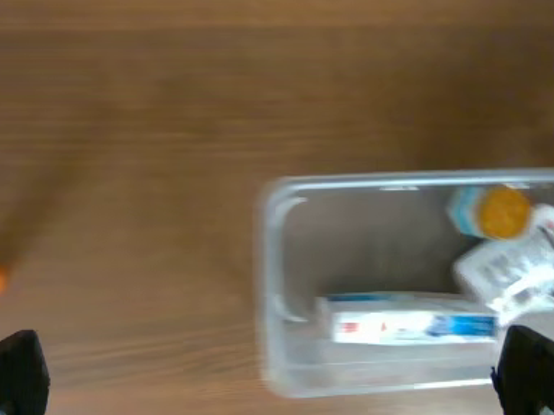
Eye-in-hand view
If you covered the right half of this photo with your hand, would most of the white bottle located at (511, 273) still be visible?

No.

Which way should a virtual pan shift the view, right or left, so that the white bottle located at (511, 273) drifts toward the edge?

Left.

